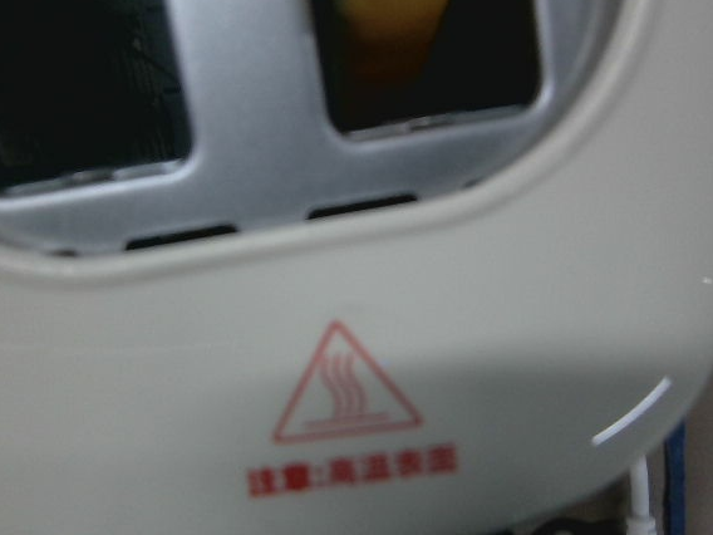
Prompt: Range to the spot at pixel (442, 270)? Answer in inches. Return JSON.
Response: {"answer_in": 2.7}

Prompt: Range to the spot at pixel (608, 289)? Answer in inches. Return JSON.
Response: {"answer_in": 2.8}

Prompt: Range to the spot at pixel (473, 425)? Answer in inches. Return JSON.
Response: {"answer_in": 2.8}

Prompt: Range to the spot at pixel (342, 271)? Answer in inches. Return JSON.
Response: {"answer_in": 2.7}

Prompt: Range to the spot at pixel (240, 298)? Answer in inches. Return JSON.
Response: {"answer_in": 2.7}

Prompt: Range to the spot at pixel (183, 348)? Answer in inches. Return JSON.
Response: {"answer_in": 2.7}

